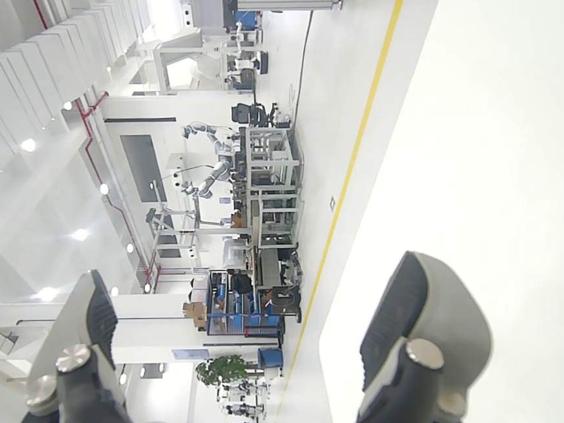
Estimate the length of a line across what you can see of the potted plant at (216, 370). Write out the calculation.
Real span ≈ 108.1 cm
Edges: (197, 375), (245, 364)
Span in pixels = √((245 − 197)² + (375 − 364)²) = 49 px
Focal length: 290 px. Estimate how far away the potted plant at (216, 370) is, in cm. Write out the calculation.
Distance from the camera = focal length × real span / span in pixels = 290 × 108.1 / 49 = 639.8 cm
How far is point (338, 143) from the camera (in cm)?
273.5
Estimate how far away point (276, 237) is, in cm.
481.3
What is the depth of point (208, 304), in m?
5.86
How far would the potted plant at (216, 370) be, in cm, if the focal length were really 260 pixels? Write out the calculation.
Distance from the camera = focal length × real span / span in pixels = 260 × 108.1 / 49 = 573.6 cm
